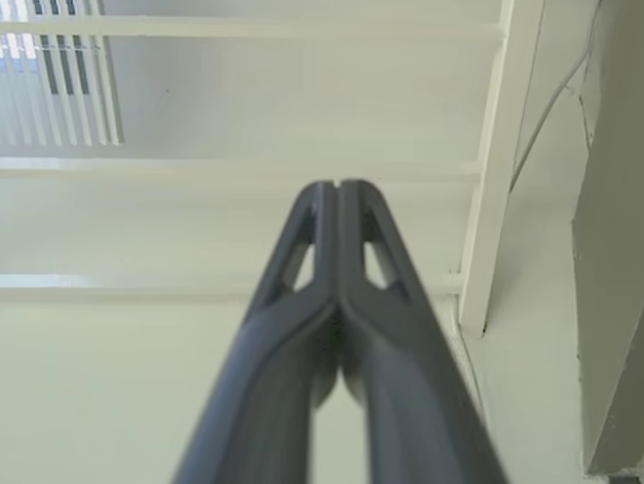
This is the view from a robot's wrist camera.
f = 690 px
Query: Which sits in front relative to the camera, the surface at (491,3) or the surface at (211,332)? Answer in JSON.
Result: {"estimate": "surface at (491,3)"}
Query: Estimate depth: the surface at (524,383). Use millimetres. Answer in JSON.
Result: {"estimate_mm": 1031}
Query: Could you estimate how far the surface at (274,216) is from the camera (millimetres)? Answer in JSON.
Result: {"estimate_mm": 1035}
